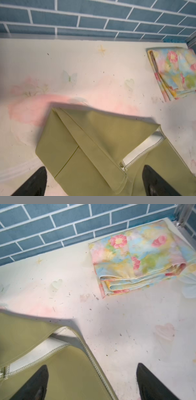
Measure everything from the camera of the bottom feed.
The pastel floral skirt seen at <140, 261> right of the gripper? yes
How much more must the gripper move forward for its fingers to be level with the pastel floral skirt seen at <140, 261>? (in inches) That'd be 9.6 in.
